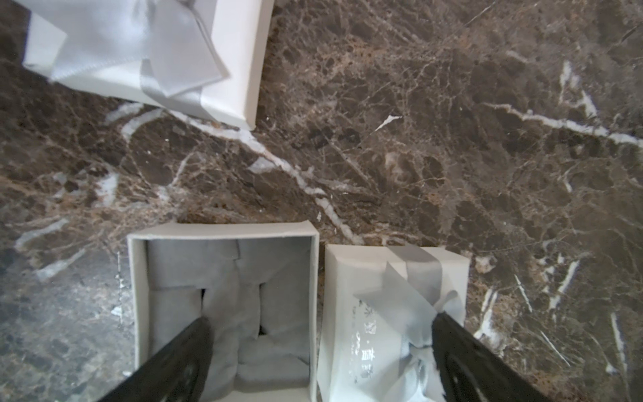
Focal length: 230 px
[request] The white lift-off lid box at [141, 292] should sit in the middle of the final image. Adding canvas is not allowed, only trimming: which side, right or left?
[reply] Right.
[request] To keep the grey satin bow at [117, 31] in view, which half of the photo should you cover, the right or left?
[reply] Right.
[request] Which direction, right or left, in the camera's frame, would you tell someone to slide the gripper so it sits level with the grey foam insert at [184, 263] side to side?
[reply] Left.
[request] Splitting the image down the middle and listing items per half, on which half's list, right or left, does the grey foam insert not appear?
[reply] Right.
